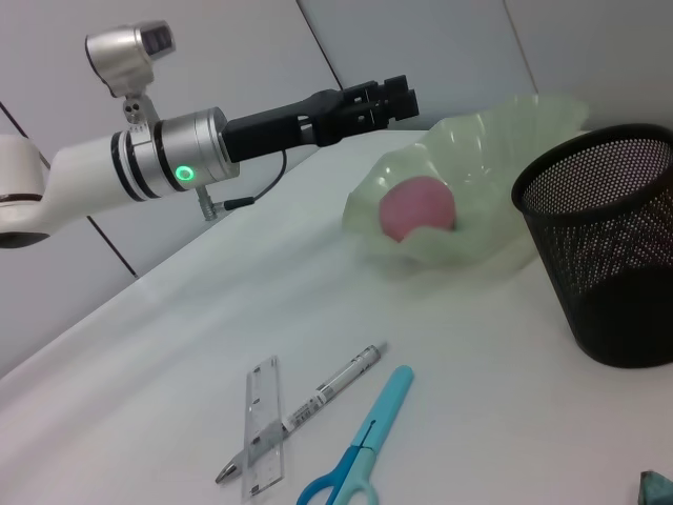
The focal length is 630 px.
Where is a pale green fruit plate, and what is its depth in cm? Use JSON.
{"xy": [494, 237], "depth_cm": 48.8}
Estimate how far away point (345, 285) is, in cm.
57.3
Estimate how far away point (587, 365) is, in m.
0.36
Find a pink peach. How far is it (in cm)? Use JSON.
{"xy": [417, 206], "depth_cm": 51.8}
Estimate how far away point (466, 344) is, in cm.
42.7
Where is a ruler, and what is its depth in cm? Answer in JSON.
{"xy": [265, 426], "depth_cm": 44.6}
